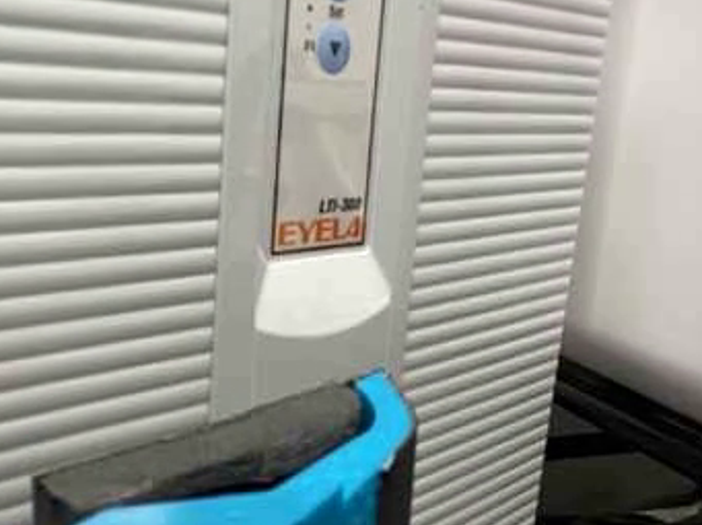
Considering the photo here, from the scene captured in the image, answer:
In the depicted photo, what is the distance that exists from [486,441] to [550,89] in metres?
0.136

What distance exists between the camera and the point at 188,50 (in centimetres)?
22.2

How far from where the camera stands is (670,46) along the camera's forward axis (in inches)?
15.82

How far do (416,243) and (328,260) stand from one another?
0.142 ft

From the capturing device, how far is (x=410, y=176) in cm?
29.5

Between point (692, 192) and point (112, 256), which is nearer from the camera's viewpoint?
point (112, 256)

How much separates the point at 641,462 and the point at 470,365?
41.0 cm

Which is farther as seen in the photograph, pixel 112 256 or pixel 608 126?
pixel 608 126

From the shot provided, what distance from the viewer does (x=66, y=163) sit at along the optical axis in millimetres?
203

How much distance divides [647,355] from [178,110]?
0.903 feet

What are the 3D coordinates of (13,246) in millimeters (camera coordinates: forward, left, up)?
(198, 74, 4)

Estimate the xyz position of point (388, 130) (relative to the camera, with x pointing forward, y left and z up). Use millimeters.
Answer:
(284, -11, 40)

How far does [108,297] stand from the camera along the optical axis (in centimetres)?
21.9

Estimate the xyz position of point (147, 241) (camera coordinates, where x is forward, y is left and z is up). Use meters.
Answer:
(0.224, 0.050, 0.005)

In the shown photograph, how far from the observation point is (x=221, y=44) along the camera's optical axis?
0.753 feet

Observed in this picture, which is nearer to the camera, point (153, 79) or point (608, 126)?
point (153, 79)

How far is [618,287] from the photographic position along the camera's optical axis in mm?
435

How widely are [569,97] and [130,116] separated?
0.661 ft

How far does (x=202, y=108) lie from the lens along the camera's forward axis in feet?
0.752

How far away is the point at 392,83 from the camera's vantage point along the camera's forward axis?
0.282 meters

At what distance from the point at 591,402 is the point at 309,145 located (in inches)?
10.96

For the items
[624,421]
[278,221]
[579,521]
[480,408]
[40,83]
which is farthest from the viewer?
[579,521]

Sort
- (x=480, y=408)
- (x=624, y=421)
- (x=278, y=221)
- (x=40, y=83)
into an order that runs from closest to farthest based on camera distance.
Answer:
1. (x=40, y=83)
2. (x=278, y=221)
3. (x=480, y=408)
4. (x=624, y=421)
